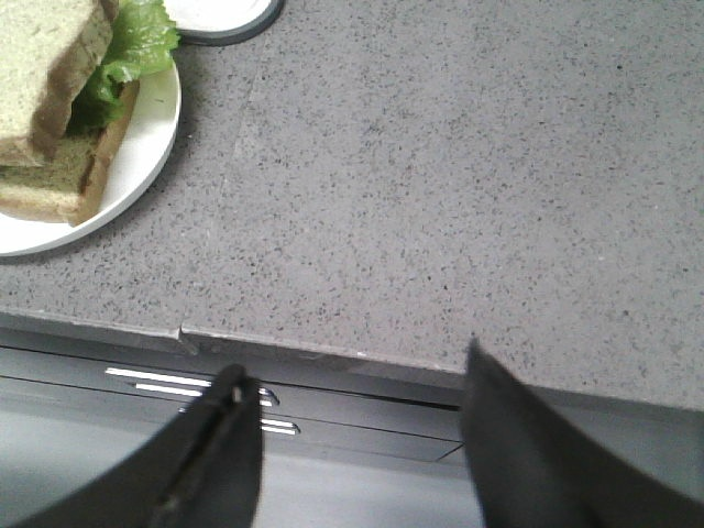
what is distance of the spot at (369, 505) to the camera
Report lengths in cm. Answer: roughly 106.6 cm
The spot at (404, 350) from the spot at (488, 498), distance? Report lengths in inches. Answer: roughly 7.2 in
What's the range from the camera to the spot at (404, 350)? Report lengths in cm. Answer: roughly 28.0 cm
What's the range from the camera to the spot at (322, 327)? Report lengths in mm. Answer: roughly 286 mm
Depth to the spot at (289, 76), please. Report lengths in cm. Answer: roughly 35.9 cm
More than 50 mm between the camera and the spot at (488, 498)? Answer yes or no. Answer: yes
